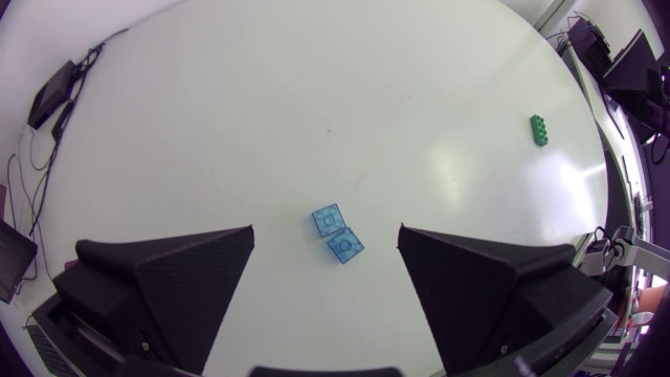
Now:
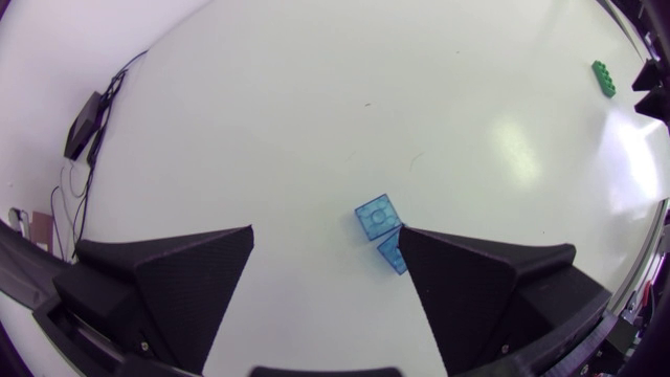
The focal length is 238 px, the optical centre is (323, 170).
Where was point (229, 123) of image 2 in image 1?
[208, 125]
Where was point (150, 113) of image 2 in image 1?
[125, 98]
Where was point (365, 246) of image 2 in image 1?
[318, 241]
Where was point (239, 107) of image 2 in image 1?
[218, 112]
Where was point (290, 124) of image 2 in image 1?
[263, 136]
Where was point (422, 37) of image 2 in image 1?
[383, 77]
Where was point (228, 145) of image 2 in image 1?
[206, 145]
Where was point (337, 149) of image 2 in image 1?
[301, 163]
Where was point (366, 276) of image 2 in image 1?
[317, 265]
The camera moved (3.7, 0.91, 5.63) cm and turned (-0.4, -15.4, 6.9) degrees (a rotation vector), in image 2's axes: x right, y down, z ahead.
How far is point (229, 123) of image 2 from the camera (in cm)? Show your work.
In image 1: (208, 125)
Lens distortion: too large to triangulate
Depth ≈ 28.7 cm
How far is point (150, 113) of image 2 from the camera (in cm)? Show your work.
In image 1: (125, 98)
Lens distortion: too large to triangulate
Depth ≈ 35.6 cm
